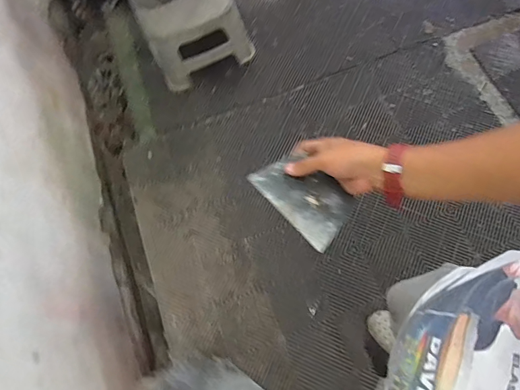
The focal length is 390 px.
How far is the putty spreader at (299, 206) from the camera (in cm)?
56.6
